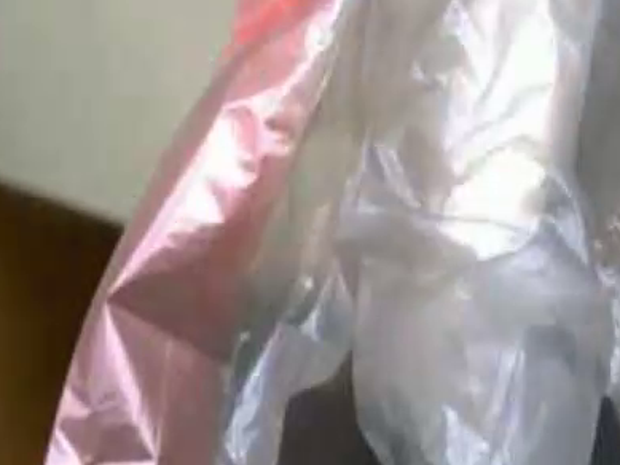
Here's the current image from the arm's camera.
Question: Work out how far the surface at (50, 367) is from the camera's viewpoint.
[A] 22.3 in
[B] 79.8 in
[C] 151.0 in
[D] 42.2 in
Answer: A

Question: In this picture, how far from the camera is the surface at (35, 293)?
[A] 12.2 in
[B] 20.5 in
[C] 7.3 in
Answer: B

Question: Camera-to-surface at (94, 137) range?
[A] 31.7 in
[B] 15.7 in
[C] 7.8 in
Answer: B

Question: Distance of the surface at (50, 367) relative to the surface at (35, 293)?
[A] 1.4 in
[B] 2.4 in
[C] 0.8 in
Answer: B

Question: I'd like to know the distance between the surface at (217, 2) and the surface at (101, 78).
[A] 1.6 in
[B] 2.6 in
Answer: B

